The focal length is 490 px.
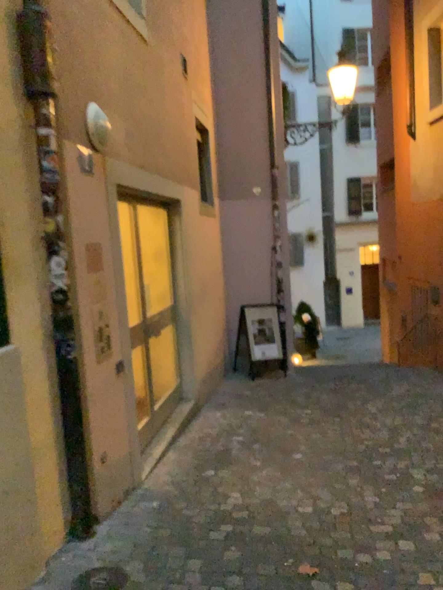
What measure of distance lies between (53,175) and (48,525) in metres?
1.84

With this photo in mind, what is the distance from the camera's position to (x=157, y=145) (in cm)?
459

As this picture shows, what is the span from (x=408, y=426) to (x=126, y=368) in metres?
2.87

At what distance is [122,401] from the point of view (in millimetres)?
3398

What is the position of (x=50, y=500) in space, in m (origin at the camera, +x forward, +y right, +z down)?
(2.56, -0.88, 1.10)

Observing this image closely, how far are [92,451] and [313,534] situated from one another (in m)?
1.36

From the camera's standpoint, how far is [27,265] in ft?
7.99

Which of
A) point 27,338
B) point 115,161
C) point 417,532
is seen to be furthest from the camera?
point 115,161

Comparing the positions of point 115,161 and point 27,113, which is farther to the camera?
point 115,161

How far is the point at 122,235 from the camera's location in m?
3.63

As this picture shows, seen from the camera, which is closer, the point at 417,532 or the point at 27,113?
the point at 27,113

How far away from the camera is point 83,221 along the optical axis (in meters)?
2.98

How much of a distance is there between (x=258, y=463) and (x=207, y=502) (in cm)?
83

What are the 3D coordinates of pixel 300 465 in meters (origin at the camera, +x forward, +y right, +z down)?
(3.86, 0.62, 1.39)

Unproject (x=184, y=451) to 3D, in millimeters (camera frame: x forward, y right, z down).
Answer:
(4312, -315, 1432)

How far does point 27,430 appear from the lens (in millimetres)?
2365

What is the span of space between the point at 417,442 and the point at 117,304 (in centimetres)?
285

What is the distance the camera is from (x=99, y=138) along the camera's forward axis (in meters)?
3.05

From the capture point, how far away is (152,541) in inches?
106

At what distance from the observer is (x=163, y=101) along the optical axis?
189 inches

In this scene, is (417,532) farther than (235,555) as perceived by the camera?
Yes

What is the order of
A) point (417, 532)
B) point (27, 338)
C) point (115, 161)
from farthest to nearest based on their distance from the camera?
1. point (115, 161)
2. point (417, 532)
3. point (27, 338)

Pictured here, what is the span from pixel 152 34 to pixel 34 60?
7.60ft
